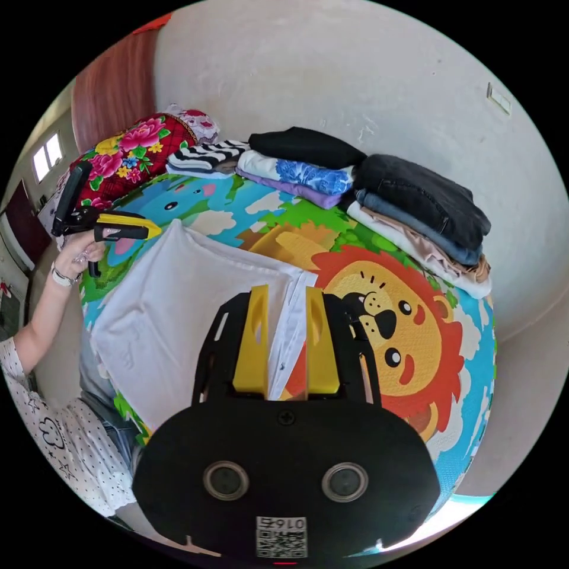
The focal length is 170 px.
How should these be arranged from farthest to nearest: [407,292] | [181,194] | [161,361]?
[181,194] → [407,292] → [161,361]

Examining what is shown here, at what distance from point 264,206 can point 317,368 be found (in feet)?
1.489

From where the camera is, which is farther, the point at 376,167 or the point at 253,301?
the point at 376,167

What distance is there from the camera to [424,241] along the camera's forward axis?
0.316m

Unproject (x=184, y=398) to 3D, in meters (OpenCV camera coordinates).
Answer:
(-0.141, 0.148, 0.173)

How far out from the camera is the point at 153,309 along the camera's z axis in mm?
235

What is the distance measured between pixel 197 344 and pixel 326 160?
0.503 m

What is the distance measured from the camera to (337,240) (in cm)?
36.4

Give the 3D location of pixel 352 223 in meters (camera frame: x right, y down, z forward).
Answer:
(0.179, -0.182, 0.413)

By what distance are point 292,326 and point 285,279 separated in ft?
0.276

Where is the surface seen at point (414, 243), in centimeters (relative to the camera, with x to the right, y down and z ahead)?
(32.5, -11.7, 34.2)

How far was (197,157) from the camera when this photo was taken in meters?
0.467

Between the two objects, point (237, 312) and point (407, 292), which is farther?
point (407, 292)

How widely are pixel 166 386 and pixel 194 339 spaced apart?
0.085m

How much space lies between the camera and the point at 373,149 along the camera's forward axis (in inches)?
18.99

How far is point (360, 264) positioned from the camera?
0.330m

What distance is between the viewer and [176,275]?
10.85 inches

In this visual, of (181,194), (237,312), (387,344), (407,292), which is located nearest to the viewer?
(237,312)

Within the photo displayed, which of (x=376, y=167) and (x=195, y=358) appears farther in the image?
(x=376, y=167)

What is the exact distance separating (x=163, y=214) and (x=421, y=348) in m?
0.726

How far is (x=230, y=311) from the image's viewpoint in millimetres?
91

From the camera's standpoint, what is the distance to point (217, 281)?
27.5 cm

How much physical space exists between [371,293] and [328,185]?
27.7 centimetres
